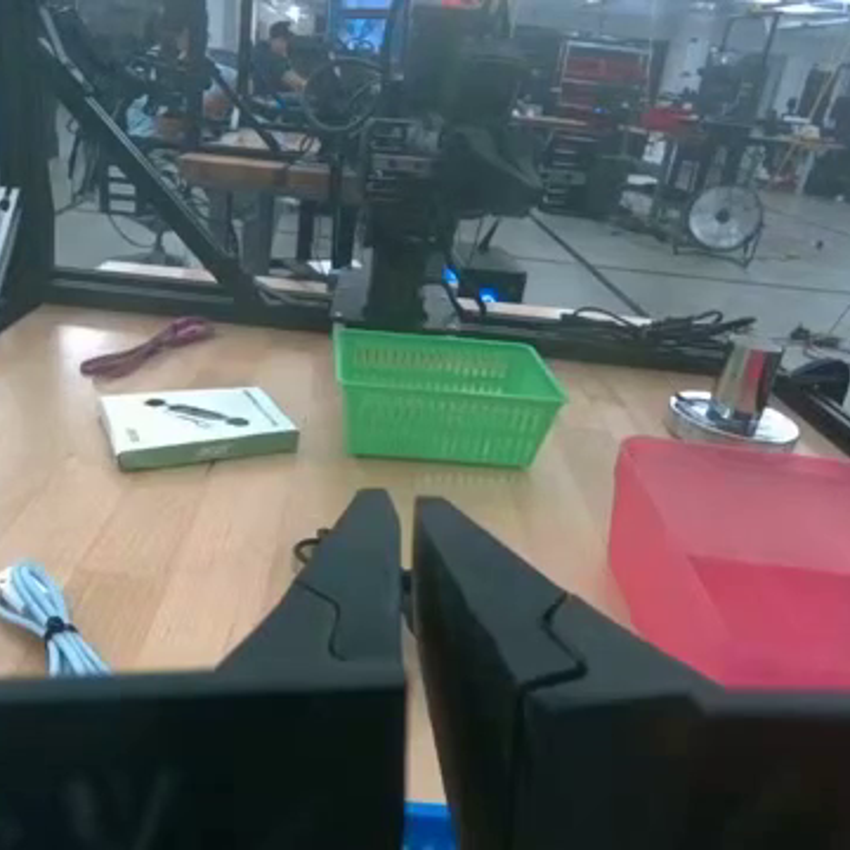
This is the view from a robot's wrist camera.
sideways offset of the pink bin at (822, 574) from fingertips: Right 26.5 cm
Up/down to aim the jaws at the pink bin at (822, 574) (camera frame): Down
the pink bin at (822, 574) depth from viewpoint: 43.9 cm
